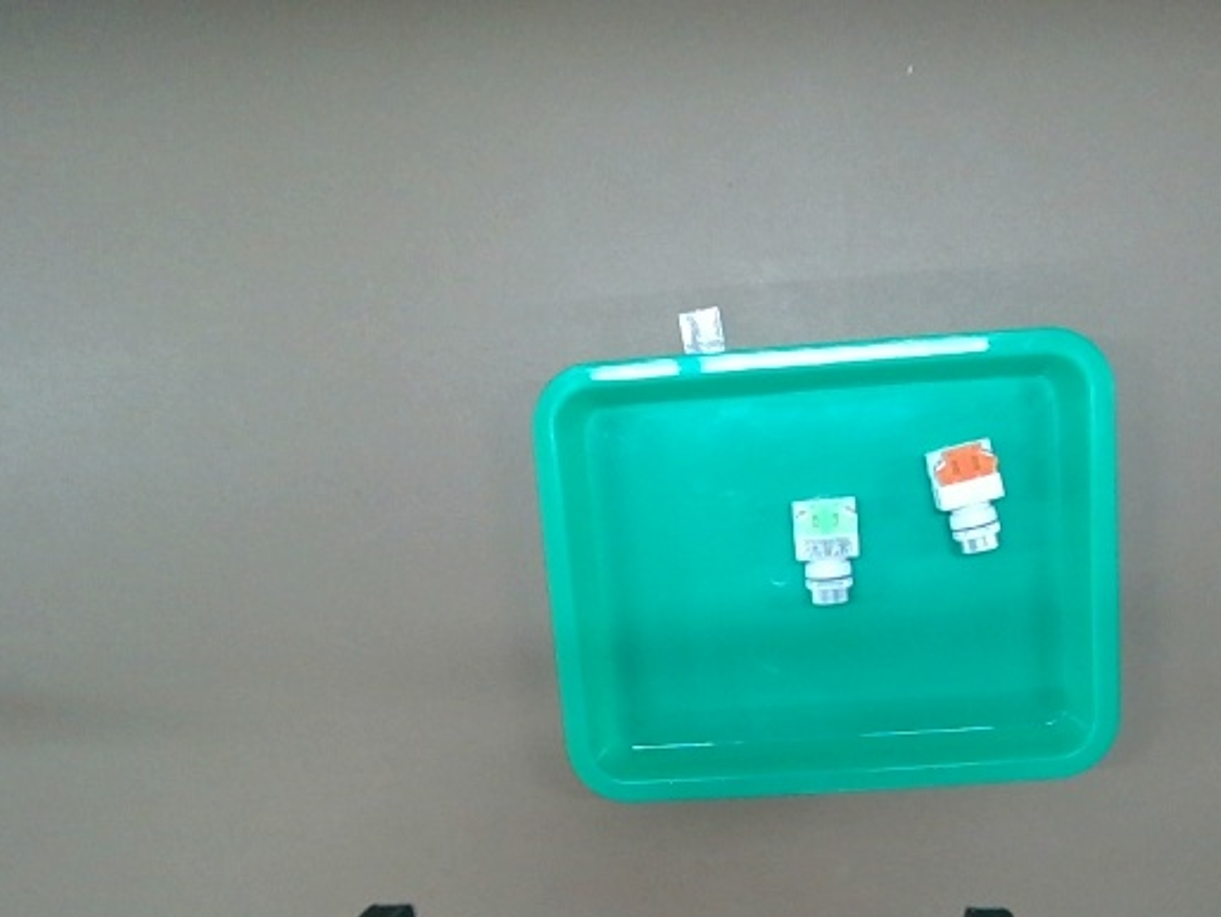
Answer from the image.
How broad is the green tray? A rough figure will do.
Close to 332 mm.
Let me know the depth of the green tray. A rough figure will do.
Looks like 575 mm.
